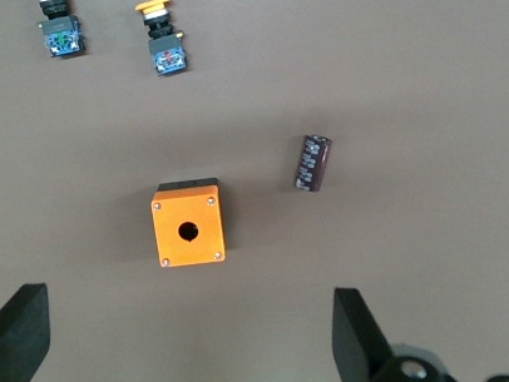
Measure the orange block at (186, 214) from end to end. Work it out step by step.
Actual size: about 9.0 cm
Endpoints: (183, 182), (192, 263)
Size in the image = sqrt((192 - 183)^2 + (263 - 182)^2) = 81 px
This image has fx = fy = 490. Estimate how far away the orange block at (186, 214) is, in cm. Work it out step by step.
Depth = focal length * actual size / size in the image = 490 * 9.0 / 81 = 54.4 cm
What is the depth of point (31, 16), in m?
0.543
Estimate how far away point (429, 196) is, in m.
0.584
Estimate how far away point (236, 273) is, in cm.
60.1
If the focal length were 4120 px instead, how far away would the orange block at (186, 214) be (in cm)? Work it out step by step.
Depth = focal length * actual size / size in the image = 4120 * 9.0 / 81 = 457.8 cm
